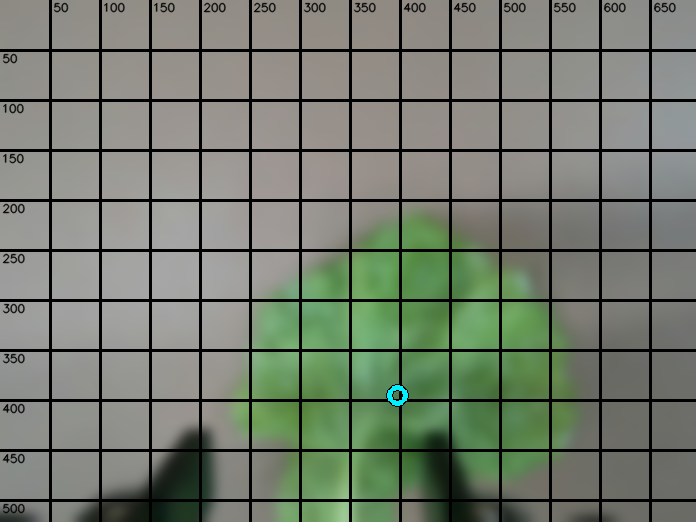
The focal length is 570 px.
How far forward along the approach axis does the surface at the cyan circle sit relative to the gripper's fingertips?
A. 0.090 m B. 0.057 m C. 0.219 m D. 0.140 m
B. 0.057 m
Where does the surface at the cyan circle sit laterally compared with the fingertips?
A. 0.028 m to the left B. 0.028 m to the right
B. 0.028 m to the right
